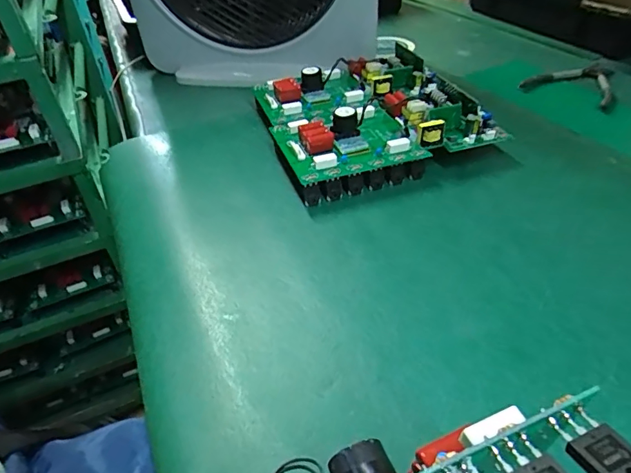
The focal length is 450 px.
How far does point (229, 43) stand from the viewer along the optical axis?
0.676 meters

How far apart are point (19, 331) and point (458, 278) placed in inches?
24.44

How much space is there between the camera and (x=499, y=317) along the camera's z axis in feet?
1.101

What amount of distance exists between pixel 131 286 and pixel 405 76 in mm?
402

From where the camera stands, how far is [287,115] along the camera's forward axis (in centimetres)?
52.5

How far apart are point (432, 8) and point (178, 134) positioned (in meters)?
0.624

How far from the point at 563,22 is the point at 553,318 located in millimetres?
621

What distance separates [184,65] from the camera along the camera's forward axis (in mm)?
693

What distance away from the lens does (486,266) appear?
377mm

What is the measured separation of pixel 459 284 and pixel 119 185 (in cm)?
37.9

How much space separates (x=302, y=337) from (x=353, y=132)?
0.767ft

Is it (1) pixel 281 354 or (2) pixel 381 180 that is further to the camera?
(2) pixel 381 180

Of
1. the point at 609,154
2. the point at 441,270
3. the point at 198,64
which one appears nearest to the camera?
the point at 441,270

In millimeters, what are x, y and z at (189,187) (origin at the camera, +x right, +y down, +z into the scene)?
(-138, -53, 490)

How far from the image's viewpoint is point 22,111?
0.599 m

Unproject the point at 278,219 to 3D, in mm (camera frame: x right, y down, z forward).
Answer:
(-36, -16, 429)

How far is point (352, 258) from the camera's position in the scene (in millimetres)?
391

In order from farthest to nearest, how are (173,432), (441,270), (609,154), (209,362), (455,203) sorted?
(609,154) → (455,203) → (441,270) → (209,362) → (173,432)

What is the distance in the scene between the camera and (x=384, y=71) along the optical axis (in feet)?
1.874

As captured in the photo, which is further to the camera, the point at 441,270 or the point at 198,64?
the point at 198,64

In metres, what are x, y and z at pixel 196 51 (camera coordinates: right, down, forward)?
(-0.181, -0.282, 0.686)

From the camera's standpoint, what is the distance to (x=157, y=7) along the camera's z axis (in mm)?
655

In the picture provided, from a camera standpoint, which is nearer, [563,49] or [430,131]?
[430,131]
